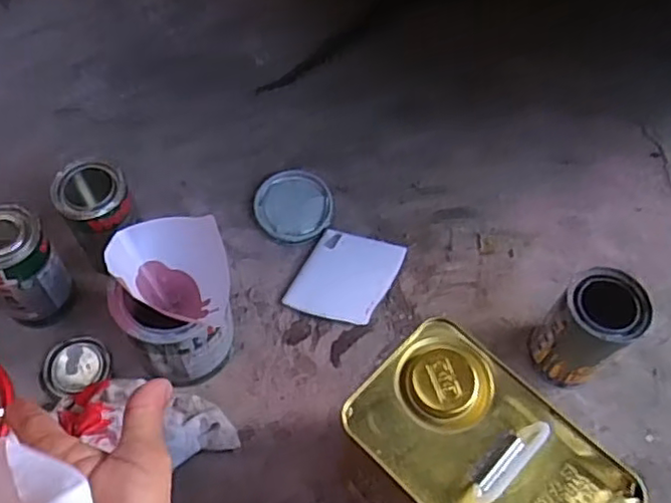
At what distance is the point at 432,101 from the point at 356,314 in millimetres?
304

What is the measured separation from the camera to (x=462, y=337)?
44.2 centimetres

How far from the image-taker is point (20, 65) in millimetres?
827

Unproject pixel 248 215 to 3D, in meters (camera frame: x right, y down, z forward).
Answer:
(-0.102, -0.043, 0.758)

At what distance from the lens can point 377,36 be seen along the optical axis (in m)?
0.852

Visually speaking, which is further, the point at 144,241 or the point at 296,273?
the point at 296,273

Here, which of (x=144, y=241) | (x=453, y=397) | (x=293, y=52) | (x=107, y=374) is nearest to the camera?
(x=453, y=397)

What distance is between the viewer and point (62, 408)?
2.028 feet

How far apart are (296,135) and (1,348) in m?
0.413

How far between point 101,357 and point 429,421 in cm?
39.1

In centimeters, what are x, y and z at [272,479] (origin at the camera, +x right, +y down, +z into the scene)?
(-6.1, 21.8, 63.3)

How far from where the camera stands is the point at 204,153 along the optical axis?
798 millimetres

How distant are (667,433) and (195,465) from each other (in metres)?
0.466

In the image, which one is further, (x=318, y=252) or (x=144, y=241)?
(x=318, y=252)

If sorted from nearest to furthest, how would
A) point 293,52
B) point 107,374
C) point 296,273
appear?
point 107,374 < point 296,273 < point 293,52

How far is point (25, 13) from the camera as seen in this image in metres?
0.867

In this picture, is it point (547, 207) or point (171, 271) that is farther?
point (547, 207)

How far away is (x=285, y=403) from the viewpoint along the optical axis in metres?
0.672

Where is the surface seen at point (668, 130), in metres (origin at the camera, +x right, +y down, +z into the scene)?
(0.404, -0.148, 0.811)

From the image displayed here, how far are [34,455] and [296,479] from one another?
36.6 centimetres

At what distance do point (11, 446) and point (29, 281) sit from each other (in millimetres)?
347

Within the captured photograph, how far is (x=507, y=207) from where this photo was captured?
2.540 ft

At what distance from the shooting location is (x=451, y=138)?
0.803 metres
